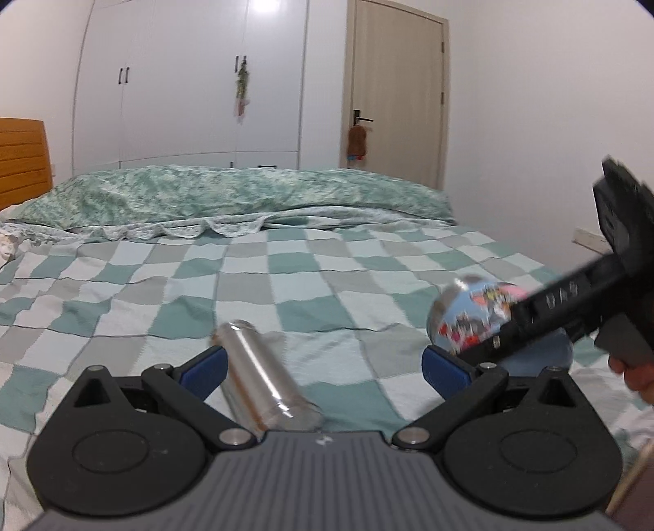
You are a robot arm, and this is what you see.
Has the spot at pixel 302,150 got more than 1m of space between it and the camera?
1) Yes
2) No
1
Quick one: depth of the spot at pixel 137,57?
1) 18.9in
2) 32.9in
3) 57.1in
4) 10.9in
3
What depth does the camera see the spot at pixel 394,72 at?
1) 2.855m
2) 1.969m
2
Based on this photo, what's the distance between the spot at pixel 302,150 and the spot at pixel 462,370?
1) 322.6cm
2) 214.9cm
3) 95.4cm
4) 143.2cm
2
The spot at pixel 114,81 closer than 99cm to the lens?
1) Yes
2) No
2
